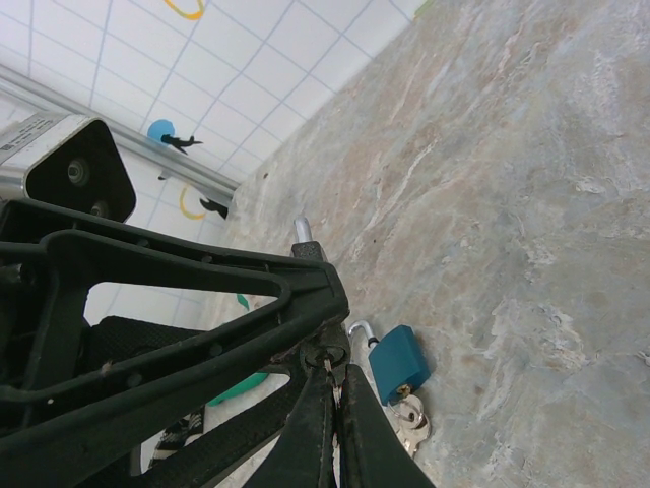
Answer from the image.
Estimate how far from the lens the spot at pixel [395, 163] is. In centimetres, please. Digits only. 34.8
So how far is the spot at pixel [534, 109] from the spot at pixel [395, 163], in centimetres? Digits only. 12.6
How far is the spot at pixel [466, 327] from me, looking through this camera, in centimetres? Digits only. 22.3
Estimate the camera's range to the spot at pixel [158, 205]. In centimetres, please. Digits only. 74.2
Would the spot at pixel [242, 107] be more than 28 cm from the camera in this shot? yes
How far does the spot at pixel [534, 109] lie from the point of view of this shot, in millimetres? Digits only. 243
